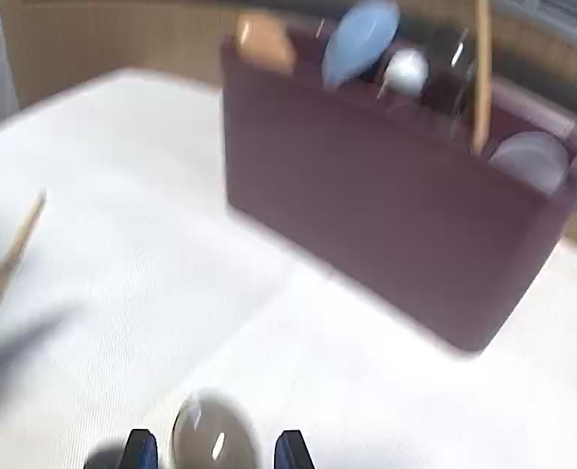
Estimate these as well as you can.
**Range to the white spoon at x=530, y=160?**
199 millimetres

**What is the depth value of the wooden spoon at x=261, y=36?**
232 millimetres

**For the log: distance between the white cloth at x=440, y=416 and the white spoon at x=530, y=160?**
127 millimetres

